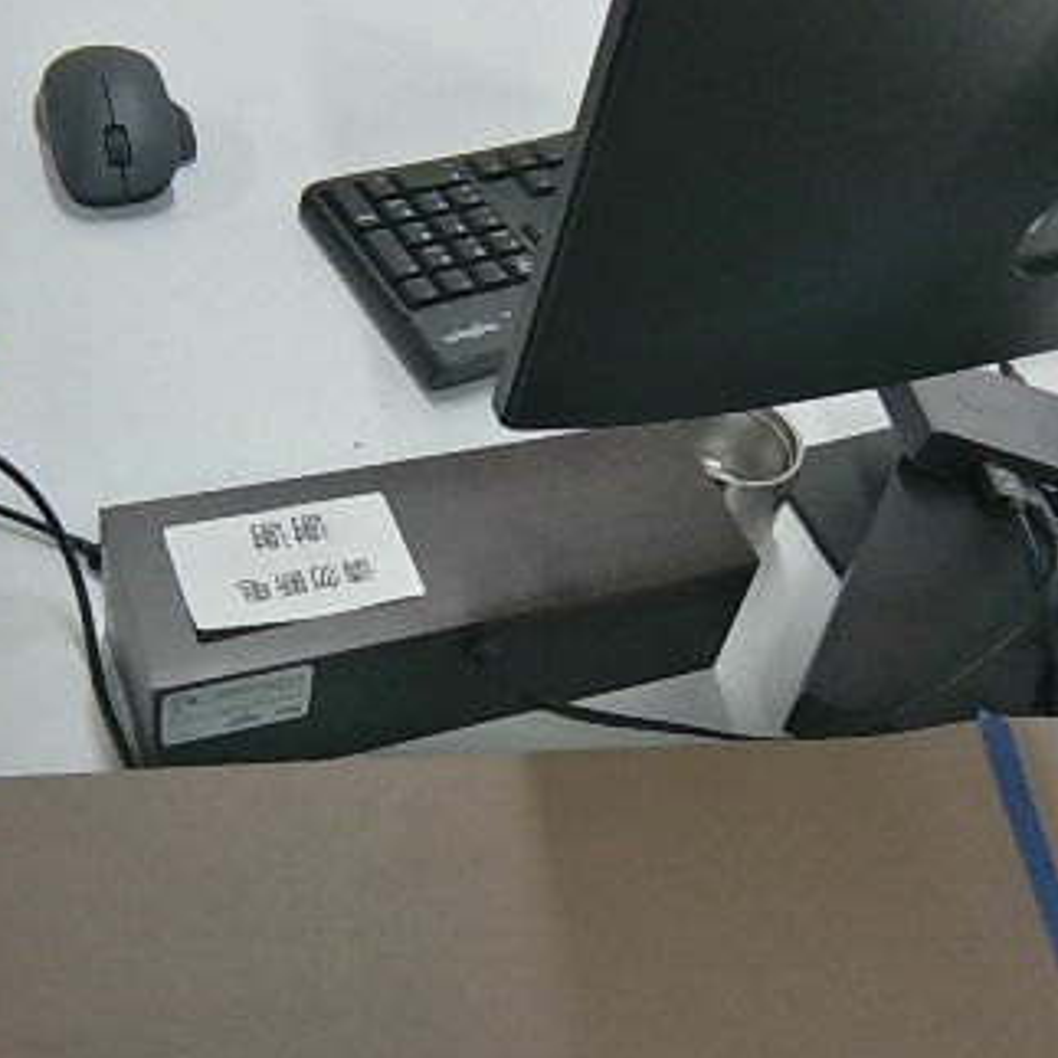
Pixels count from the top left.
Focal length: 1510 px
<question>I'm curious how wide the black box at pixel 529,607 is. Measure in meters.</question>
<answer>0.101</answer>
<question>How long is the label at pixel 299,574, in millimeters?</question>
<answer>80</answer>
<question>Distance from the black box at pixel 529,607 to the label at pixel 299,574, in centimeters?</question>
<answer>8.0</answer>
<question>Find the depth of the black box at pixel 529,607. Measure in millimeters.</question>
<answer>533</answer>
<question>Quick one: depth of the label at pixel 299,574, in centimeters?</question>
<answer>52.2</answer>
